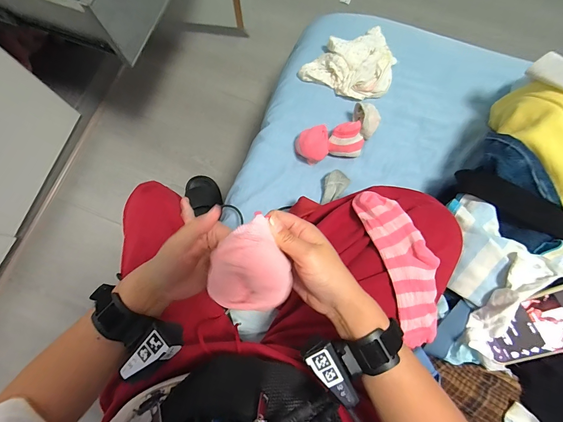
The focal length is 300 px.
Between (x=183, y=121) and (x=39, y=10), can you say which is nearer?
(x=39, y=10)

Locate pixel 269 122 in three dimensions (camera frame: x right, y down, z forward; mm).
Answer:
(-27, -194, 666)

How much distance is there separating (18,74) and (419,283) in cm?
109.3

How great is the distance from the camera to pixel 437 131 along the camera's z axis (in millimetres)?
643

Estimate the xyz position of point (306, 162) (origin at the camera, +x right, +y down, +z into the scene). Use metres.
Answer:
(0.052, -0.101, 0.640)

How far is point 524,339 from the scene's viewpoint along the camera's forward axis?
0.437m

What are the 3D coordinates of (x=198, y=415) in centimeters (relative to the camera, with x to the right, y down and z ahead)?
(-8.4, 20.6, 30.5)

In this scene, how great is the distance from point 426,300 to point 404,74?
19.51 inches

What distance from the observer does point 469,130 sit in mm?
637

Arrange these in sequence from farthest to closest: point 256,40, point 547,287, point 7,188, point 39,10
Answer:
point 256,40, point 7,188, point 39,10, point 547,287

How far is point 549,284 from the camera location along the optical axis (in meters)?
0.424

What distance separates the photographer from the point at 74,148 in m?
1.099

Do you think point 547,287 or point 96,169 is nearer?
point 547,287

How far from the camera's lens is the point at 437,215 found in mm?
434

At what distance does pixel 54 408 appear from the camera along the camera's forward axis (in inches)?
11.83

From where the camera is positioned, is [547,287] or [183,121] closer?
[547,287]

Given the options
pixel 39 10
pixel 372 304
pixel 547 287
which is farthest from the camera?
pixel 39 10

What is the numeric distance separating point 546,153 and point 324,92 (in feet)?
1.319

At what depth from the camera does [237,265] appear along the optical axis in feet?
0.819

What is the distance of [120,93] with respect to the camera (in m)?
1.140

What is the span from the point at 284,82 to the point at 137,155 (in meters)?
0.688

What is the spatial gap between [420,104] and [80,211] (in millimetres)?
1125

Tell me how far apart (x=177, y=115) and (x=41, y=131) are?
0.424 metres
